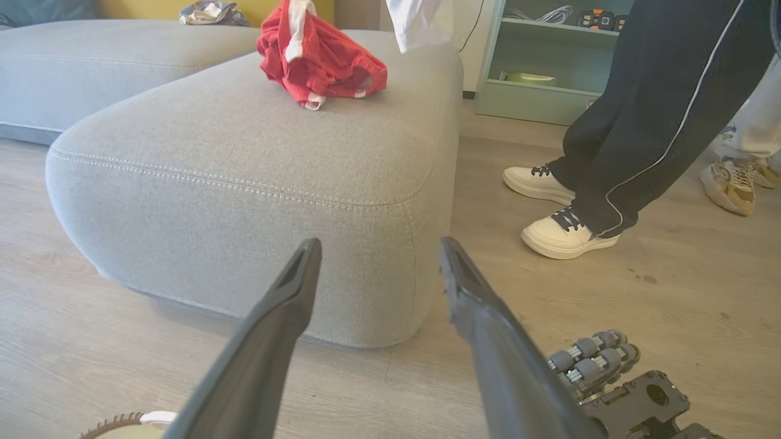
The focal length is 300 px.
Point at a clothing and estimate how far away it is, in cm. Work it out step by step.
Location: (318, 63)
Edge pixels: (290, 93), (343, 32)
Size in pixels = √((343 - 290)² + (93 - 32)²) = 81 px
True size ≈ 11.1 cm
Distance = focal length × true size / size in pixels = 300 × 11.1 / 81 = 41.1 cm
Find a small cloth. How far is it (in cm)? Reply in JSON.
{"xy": [226, 16], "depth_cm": 92.2}
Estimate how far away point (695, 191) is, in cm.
102.8
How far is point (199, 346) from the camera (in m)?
0.508
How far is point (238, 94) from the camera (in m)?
0.430
